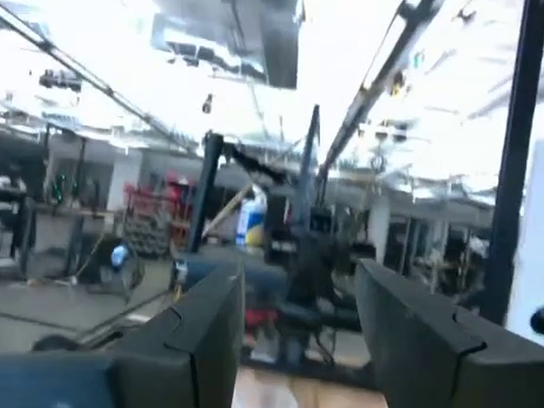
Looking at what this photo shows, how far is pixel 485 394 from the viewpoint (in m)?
0.05

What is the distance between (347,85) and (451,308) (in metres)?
3.58

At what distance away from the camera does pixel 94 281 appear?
122.88 inches

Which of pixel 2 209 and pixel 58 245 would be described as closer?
pixel 2 209

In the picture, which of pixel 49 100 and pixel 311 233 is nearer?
pixel 311 233

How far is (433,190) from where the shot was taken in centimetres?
372.8

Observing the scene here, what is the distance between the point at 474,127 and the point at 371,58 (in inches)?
51.38

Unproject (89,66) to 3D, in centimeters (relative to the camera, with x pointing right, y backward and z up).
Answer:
(-174.6, -360.7, 132.0)

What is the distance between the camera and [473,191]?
3.70m

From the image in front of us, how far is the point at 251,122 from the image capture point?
154.17 inches

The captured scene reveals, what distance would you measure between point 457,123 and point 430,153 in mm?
356

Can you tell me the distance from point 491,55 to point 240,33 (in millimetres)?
1929

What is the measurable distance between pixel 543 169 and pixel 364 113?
4.889 ft

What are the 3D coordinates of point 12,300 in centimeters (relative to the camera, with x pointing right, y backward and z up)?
(-174.8, -250.3, -65.1)

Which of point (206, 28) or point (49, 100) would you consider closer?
point (206, 28)

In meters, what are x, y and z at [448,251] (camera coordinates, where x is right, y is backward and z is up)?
(1.733, -3.731, -0.466)

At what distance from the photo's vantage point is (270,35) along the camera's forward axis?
3034 millimetres

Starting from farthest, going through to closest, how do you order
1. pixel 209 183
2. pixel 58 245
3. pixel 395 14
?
pixel 58 245 → pixel 395 14 → pixel 209 183

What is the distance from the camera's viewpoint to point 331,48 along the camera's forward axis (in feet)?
9.97

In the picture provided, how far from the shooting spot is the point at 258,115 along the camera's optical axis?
12.695 ft

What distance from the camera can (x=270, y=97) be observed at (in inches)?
145.76

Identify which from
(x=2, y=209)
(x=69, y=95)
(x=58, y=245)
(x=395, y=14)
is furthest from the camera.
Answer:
(x=69, y=95)

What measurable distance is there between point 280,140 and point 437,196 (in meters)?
1.68
